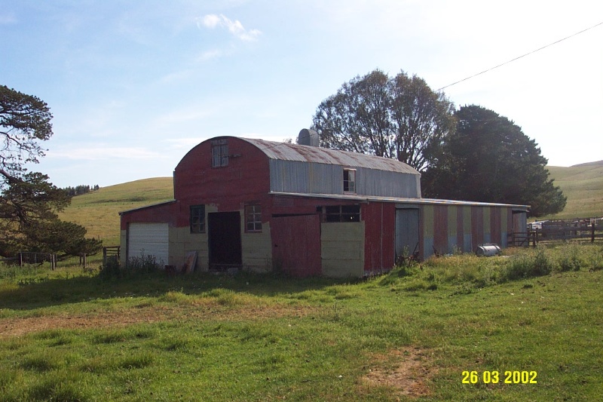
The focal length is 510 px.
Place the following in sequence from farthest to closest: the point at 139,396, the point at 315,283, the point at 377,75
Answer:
the point at 377,75, the point at 315,283, the point at 139,396

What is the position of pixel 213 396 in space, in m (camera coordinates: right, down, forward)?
(-1.15, 2.56, 6.67)

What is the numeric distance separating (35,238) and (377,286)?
26.2 m

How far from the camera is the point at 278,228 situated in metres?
21.7

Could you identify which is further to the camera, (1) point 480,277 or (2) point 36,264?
(2) point 36,264

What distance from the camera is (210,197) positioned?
989 inches

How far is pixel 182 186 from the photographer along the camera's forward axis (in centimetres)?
2647

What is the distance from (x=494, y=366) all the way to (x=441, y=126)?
154 ft

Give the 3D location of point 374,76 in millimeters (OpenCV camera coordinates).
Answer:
(7527, -12869, 52656)

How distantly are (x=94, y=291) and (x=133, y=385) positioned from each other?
13.3 m

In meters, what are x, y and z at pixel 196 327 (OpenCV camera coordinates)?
(-2.30, 2.77, 11.13)

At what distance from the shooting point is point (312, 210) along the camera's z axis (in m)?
20.7

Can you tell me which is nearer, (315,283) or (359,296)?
(359,296)

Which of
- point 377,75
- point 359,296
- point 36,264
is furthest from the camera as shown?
point 377,75

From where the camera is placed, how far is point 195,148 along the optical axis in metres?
26.2

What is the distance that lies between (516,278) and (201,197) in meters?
15.6

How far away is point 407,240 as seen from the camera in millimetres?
22500

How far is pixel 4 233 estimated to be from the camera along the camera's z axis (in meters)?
33.4

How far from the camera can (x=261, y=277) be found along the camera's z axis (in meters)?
20.3

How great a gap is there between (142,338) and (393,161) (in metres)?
28.6

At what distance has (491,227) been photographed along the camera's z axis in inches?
1209

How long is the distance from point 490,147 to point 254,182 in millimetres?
33835

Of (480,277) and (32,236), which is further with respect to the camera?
(32,236)
